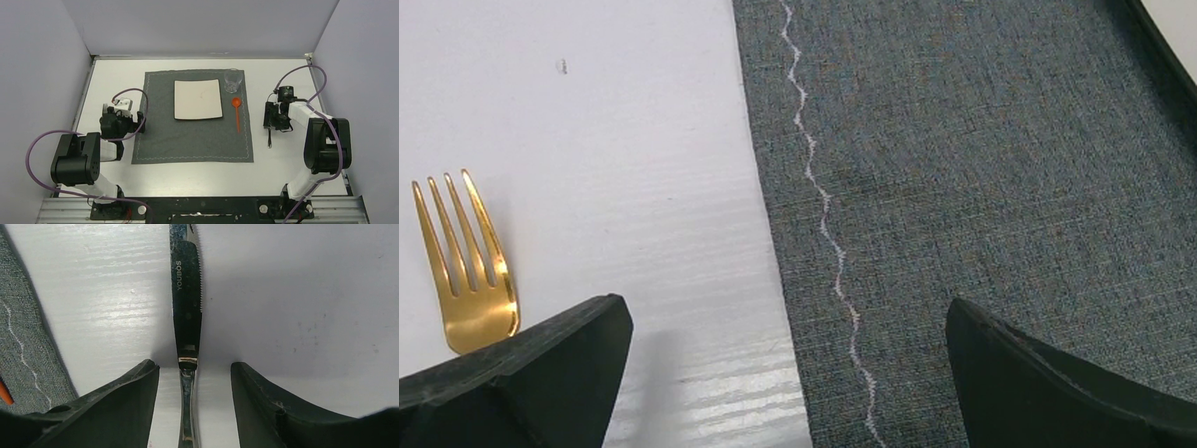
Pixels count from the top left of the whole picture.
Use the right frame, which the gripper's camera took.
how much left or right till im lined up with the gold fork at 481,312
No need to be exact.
10 cm to the left

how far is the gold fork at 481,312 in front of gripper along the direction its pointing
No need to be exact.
Around 1 cm

